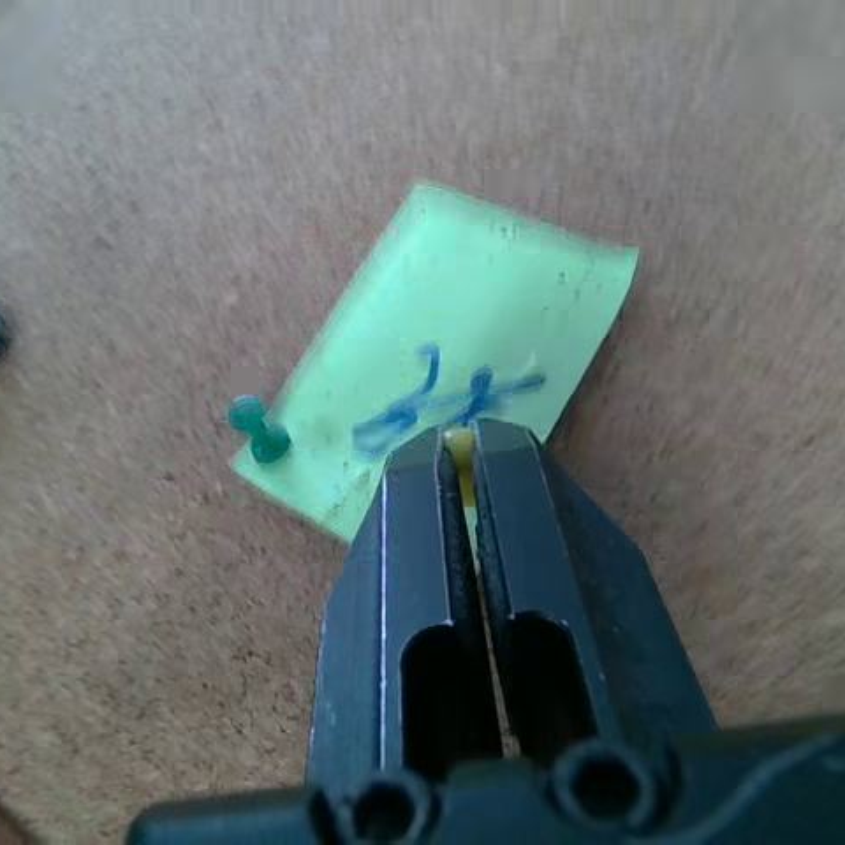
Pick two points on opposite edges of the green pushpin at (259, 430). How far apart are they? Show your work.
True span ~ 1.4 cm
Endpoints: (237, 399), (280, 459)
Apparent span = sqrt((280 - 237)**2 + (459 - 399)**2) = 74 px
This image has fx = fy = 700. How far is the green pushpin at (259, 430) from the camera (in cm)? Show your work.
Depth = focal length * true span / apparent span = 700 * 1.4 / 74 = 13.2 cm
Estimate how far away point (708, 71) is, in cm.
15.7
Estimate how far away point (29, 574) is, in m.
0.130
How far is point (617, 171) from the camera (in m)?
0.149
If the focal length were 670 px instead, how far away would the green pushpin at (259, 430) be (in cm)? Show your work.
Depth = focal length * true span / apparent span = 670 * 1.4 / 74 = 12.7 cm
